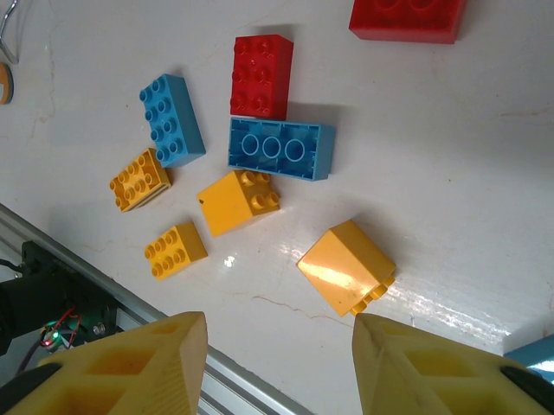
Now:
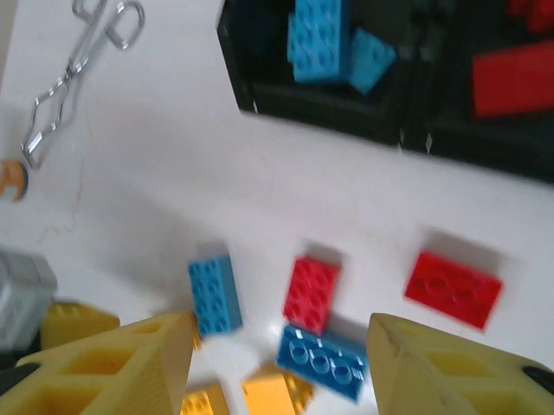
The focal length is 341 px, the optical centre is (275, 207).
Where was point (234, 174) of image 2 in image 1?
out of view
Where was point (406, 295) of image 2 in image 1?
[353, 24]
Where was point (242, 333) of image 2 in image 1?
[207, 158]
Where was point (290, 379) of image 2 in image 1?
[242, 175]
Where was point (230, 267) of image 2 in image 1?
[185, 90]
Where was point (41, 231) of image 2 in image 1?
[31, 125]
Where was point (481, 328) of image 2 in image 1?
[447, 26]
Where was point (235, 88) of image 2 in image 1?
out of view
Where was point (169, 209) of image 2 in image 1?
[126, 53]
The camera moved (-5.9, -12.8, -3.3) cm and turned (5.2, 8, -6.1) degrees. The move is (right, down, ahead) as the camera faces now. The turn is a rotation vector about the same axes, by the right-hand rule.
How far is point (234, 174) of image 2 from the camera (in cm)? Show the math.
Match in image 1: out of view, so can't triangulate
Estimated depth ≈ 29.4 cm
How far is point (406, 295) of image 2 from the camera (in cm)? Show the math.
Match in image 1: (353, 24)
Lens distortion: small
With the camera's turn undone = (353, 24) rotated by (-5.2, -8, 6.1) degrees = (318, 72)
Shift in y = 72 − 295 = -223 px
Pixels from centre = 72 − 207 = -135 px
Depth = (focal length × move down − pixels from centre × move ahead) / shift = (341 × (-12.8) − (-135) × (-3.3)) / (-223) = (-4364.8 − 445.5) / (-223) = -4810.3 / (-223) = 21.6 cm
